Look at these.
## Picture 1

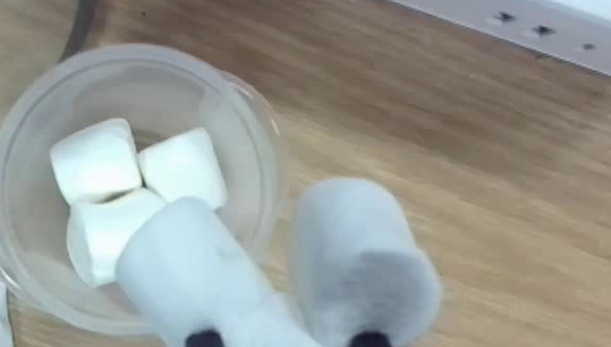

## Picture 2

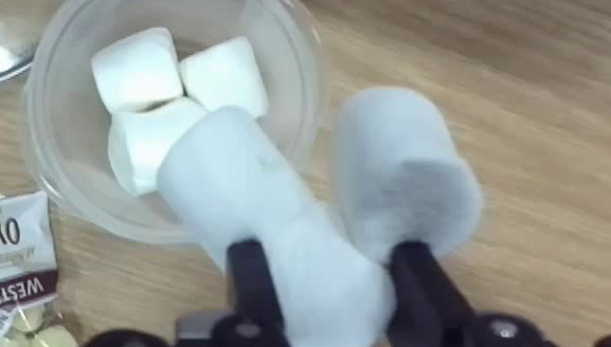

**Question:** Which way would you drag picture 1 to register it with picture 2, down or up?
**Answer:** up

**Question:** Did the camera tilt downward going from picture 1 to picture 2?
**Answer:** yes

